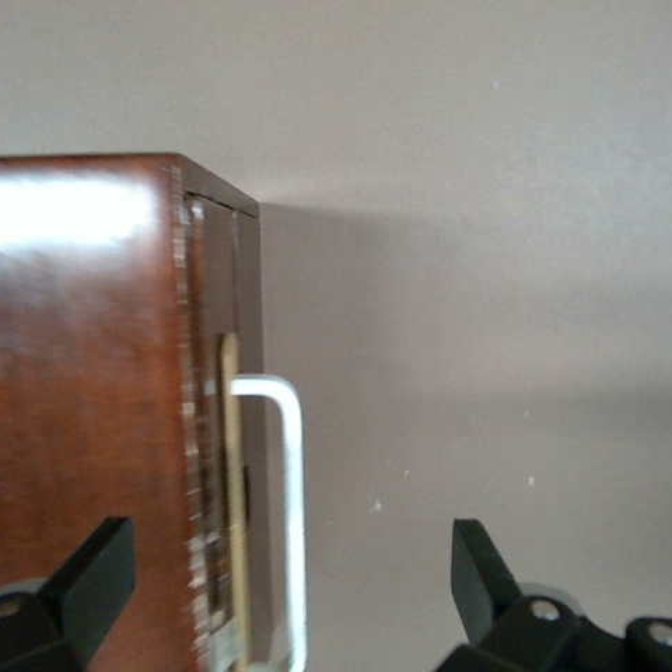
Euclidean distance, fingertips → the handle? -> 0.095 m
